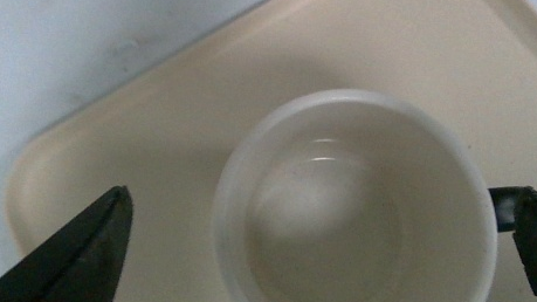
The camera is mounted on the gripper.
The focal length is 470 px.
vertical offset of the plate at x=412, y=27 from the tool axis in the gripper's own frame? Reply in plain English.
The up/down move of the end effector in its own frame that lines it up with the plate at x=412, y=27 is 0.035 metres down.
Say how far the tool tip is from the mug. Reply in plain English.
From the end effector fingertips to the mug it is 0.145 metres.
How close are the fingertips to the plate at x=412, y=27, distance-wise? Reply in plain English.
The Euclidean distance from the gripper fingertips to the plate is 0.199 metres.
